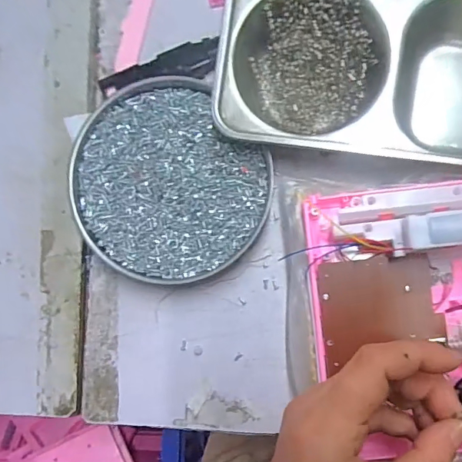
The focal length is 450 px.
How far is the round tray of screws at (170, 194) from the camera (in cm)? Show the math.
Edge pixels: (170, 76), (170, 285)
Physical size ≈ 14.5 cm
Size in pixels = 285 − 76 = 209 px
Distance from the camera = focal length × physical size / size in pixels = 450 × 14.5 / 209 = 31.2 cm
